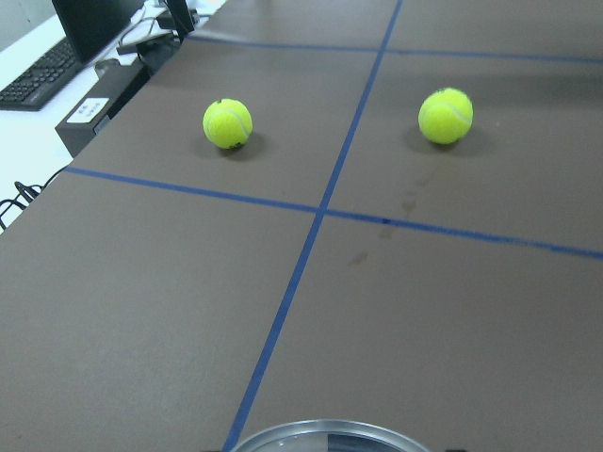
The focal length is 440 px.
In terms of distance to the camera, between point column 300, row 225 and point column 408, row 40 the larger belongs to point column 408, row 40.
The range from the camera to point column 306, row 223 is 52.5 cm.
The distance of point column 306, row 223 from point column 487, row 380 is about 25.4 cm.
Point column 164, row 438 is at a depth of 37.3 cm.
